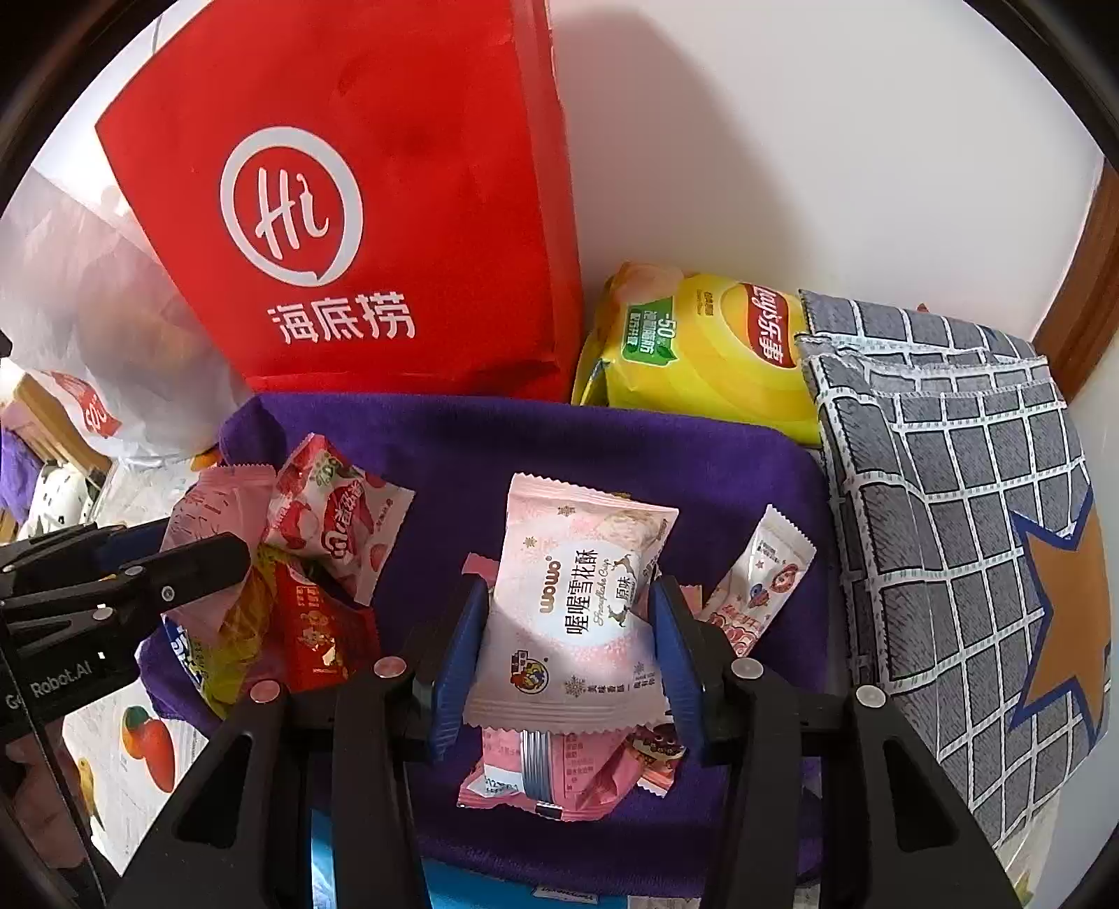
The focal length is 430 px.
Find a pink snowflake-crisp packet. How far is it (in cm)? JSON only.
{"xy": [580, 608], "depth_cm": 10.2}
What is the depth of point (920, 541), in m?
0.15
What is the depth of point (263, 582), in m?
0.15
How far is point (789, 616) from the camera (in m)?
0.15
